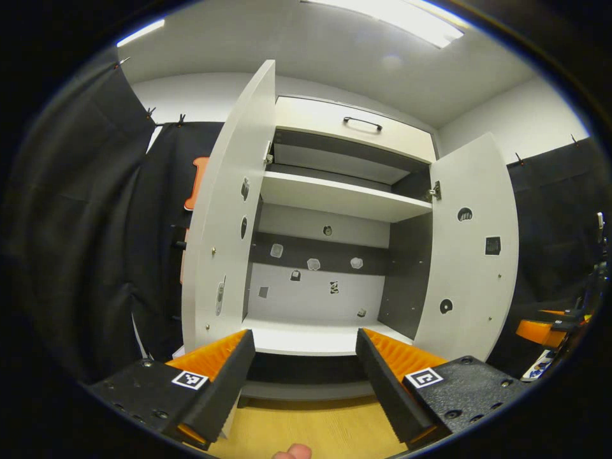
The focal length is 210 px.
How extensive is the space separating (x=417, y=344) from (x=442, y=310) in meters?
0.15

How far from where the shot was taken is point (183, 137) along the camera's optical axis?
0.95 m

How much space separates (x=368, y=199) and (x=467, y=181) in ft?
0.95

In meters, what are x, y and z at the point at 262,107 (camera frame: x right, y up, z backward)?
(-0.074, 0.236, -0.283)

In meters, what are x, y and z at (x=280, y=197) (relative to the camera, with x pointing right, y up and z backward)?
(-0.086, 0.123, -0.689)

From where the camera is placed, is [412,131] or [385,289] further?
[385,289]

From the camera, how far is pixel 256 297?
757 millimetres

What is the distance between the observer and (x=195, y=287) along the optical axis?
157 millimetres

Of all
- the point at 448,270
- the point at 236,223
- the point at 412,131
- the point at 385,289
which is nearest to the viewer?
the point at 236,223

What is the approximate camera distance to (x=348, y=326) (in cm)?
67.8

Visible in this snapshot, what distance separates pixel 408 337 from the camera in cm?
49.9

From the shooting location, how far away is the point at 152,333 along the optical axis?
689mm

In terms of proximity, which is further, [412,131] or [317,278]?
[317,278]

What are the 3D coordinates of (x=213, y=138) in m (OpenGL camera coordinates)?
(-0.523, 0.590, -0.972)

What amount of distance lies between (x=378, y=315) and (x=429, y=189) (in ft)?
2.01

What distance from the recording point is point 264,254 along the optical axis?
0.78 meters

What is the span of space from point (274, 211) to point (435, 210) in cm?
57.6

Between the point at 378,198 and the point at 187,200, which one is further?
the point at 187,200

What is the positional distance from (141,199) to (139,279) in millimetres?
456

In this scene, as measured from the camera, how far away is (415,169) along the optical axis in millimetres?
599

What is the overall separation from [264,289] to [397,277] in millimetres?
519

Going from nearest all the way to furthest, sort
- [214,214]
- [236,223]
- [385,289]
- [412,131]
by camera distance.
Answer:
[214,214], [236,223], [412,131], [385,289]

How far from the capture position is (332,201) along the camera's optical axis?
64.0cm
